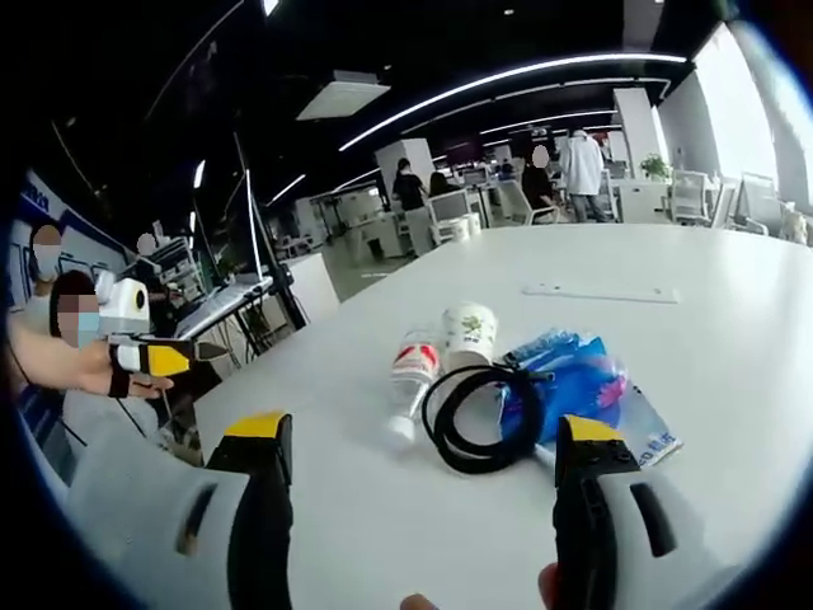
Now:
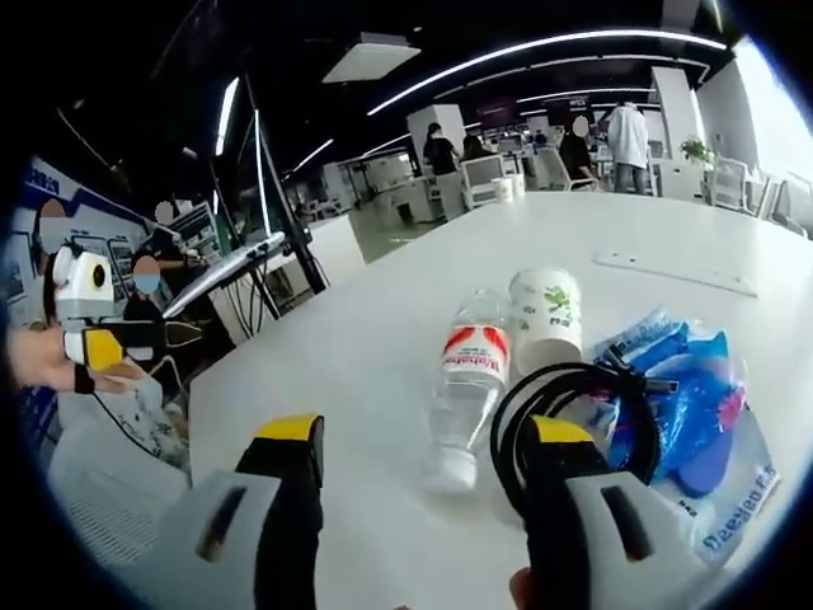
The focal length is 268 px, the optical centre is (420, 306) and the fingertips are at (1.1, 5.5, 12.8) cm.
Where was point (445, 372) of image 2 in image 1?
[392, 375]
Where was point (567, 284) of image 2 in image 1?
[482, 313]
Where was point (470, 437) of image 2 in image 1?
[410, 410]
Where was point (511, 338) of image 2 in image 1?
[439, 352]
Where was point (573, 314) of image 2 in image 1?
[483, 334]
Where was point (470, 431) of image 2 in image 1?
[411, 408]
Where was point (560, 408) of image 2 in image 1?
[469, 394]
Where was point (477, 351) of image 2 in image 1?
[414, 360]
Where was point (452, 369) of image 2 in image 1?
[397, 371]
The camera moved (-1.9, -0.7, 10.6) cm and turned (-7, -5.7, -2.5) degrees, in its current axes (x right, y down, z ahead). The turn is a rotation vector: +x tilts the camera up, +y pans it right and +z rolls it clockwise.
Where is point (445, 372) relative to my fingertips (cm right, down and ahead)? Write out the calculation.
Same point in image 1: (392, 375)
Lens distortion: small
With the camera's turn undone = (392, 375) rotated by (7, 5.7, 2.5) degrees = (417, 340)
Disparity in y = 340 − 372 = -32 px
Pixels from centre = 340 − 306 = 34 px
Depth = (focal length × move down − pixels from centre × move ahead) ÷ disparity = (268 × (-0.7) − 34 × 10.6) ÷ (-32) = (-187.6 − 360.4) ÷ (-32) = -548 ÷ (-32) = 17.1 cm
Right of the camera ≈ 1.6 cm
Down from the camera ≈ 4.4 cm
From the fingertips = (right, down, depth) − fingertips = (1.6, 4.4, 17.1) − (1.1, 5.5, 12.8) = (0.5, -1.1, 4.3) cm
Would the fingertips close on that exact spot? no
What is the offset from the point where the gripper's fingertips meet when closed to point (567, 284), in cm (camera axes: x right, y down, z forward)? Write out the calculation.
Same point in image 1: (482, 313)
Lens distortion: too large to triangulate
Depth ≈ 20.6 cm
Right of the camera ≈ 12.6 cm
Down from the camera ≈ -1.9 cm
From the fingertips = (right, down, depth) − fingertips = (12.6, -1.9, 20.6) − (1.1, 5.5, 12.8) = (11.5, -7.4, 7.8) cm
Would the fingertips close on that exact spot? no
